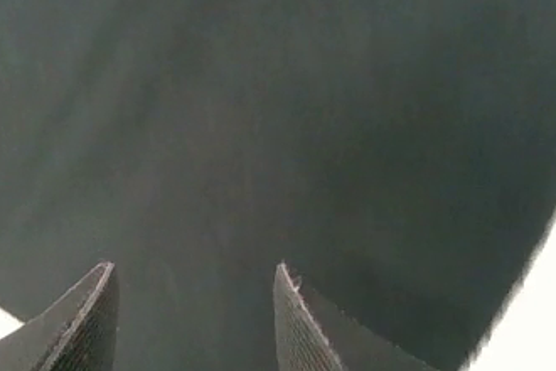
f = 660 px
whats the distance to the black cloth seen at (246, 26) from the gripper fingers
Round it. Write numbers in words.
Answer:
twelve centimetres
